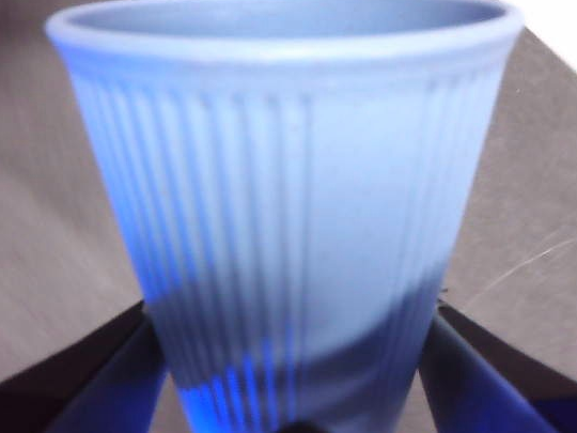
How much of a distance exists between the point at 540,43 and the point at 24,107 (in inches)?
25.47

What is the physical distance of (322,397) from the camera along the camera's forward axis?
89 millimetres

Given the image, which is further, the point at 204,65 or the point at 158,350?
the point at 158,350

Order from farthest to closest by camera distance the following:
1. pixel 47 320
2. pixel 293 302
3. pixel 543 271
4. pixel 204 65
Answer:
pixel 543 271
pixel 47 320
pixel 293 302
pixel 204 65

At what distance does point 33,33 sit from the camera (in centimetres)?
31.6

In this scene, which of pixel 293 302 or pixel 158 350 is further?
pixel 158 350

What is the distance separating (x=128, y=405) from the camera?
98mm

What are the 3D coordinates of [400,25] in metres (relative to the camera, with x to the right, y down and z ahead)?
(0.024, -0.041, 0.103)

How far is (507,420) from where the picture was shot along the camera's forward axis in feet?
0.272

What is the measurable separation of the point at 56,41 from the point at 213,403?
0.229 feet

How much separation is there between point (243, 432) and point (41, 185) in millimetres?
233

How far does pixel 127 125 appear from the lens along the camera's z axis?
0.207ft

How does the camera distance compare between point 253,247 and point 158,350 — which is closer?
point 253,247

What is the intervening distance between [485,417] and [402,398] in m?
0.021

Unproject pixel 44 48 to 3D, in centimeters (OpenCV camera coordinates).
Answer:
(-15.9, -10.9, 31.5)

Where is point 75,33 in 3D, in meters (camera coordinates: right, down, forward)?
(-0.028, -0.024, 0.063)

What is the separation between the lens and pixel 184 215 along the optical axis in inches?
2.65

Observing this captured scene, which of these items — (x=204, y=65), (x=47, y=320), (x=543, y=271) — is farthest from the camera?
(x=543, y=271)

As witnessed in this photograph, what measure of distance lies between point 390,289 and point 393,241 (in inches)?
0.40

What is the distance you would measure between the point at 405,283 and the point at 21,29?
330mm

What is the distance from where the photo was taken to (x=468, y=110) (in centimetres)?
6.5

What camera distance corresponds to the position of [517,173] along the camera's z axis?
0.495 meters

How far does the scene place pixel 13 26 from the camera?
311 mm
